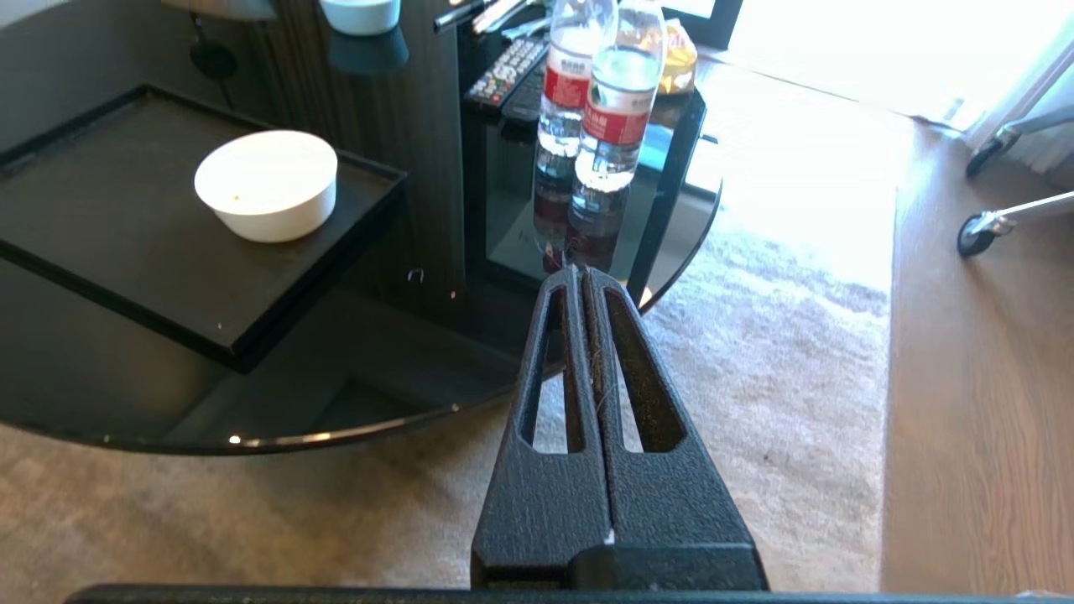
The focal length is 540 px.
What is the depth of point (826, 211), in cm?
131.7
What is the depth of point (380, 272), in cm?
47.4
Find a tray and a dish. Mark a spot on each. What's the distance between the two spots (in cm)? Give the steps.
Tray: at (101, 209), depth ≈ 49.5 cm
Dish: at (267, 182), depth ≈ 50.1 cm
Offset in the image plane ≈ 15.2 cm
Depth offset = 50.1 - 49.5 = 0.6 cm
Straight-line distance = √(offset in the image plane² + depth offset²) = √(15.2² + 0.6²) = 15.2 cm
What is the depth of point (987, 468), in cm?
90.8
